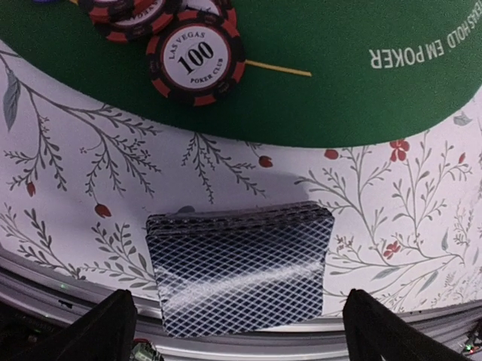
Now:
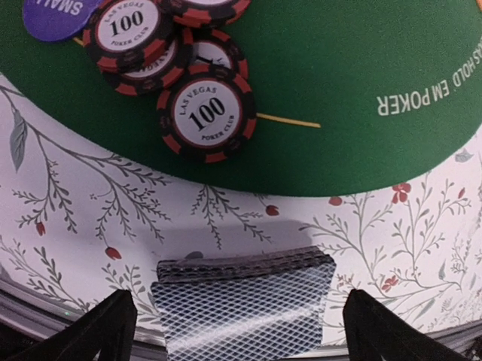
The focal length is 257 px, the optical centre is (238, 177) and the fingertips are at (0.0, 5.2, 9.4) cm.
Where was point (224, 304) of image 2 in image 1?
[217, 259]
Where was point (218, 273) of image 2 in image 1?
[210, 225]
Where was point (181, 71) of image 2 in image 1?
[170, 16]
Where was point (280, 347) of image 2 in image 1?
[278, 310]
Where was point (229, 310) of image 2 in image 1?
[222, 266]
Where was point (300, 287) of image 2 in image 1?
[298, 242]
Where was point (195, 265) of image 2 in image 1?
[185, 217]
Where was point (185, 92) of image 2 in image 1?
[174, 37]
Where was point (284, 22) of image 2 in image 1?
out of view
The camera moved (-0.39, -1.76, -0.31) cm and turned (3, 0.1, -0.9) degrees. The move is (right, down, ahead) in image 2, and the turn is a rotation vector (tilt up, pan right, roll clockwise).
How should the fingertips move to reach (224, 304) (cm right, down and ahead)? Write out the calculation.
Same point in image 1: (217, 259)
Lens distortion: too large to triangulate
Depth by eye ≈ 10.6 cm
Right of the camera ≈ -0.6 cm
Down from the camera ≈ 5.7 cm
Offset = (right, down, depth) − fingertips = (-0.6, 5.7, 10.6) − (0.0, 5.2, 9.4) = (-0.6, 0.5, 1.2) cm
Between the fingers? maybe
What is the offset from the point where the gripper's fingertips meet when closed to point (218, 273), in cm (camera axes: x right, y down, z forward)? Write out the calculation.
Same point in image 1: (210, 225)
Lens distortion: too large to triangulate
Depth by eye ≈ 11.0 cm
Right of the camera ≈ -0.9 cm
Down from the camera ≈ 4.3 cm
Offset = (right, down, depth) − fingertips = (-0.9, 4.3, 11.0) − (0.0, 5.2, 9.4) = (-0.9, -0.9, 1.6) cm
Between the fingers? no
